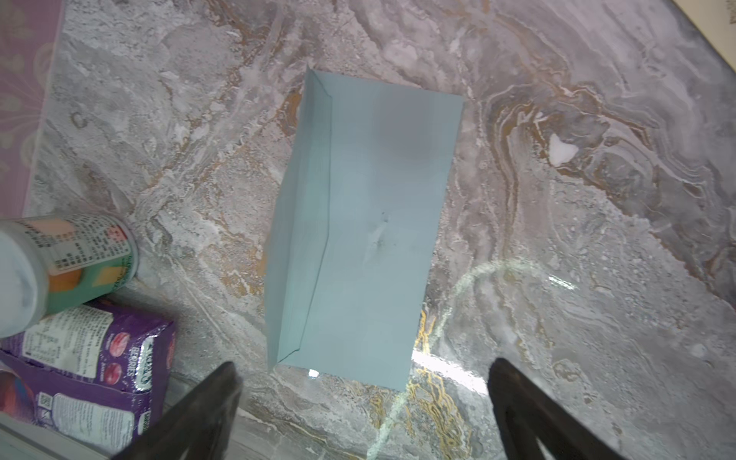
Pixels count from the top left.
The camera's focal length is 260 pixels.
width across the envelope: 12.7 centimetres
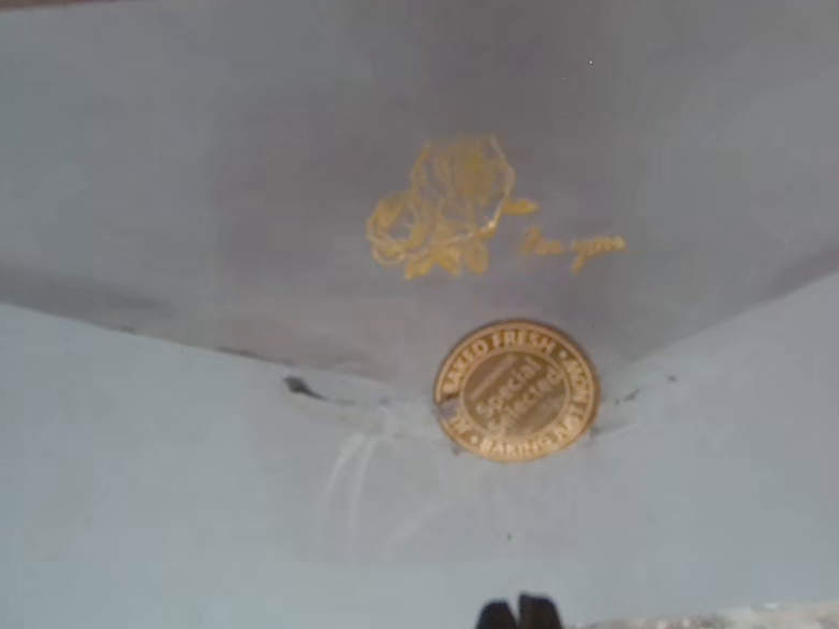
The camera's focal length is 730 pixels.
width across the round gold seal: 2.5 centimetres
